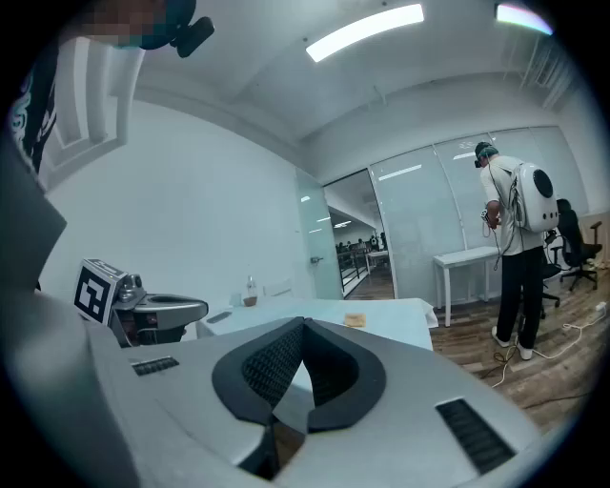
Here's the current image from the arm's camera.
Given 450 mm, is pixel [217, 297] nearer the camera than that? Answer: No
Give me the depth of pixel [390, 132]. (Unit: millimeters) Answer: Close to 1803 mm.
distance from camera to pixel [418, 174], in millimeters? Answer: Somewhere near 1641 mm.
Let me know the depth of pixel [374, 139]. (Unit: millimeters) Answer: I'd say 1977 mm.
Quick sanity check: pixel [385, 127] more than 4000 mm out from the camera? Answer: No
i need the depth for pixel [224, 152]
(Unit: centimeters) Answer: The depth is 115.2 cm.
